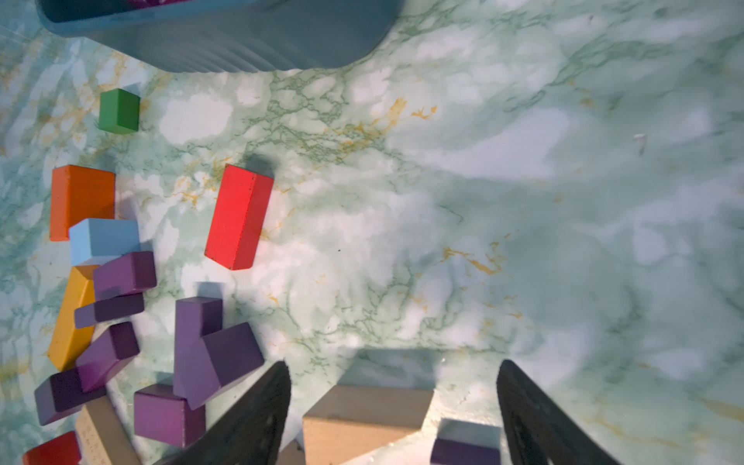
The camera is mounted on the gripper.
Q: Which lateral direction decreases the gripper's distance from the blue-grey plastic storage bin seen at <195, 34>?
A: Left
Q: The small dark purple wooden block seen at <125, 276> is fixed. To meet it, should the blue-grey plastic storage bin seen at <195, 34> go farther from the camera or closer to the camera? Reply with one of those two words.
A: Farther
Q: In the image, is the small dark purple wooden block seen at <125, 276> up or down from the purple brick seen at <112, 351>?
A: Up
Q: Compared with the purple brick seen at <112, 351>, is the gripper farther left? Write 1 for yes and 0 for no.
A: 0
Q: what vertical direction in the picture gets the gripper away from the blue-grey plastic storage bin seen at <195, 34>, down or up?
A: Down
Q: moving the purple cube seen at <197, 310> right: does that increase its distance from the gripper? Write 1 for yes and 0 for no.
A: 0
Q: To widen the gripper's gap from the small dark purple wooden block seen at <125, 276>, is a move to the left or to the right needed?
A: Right
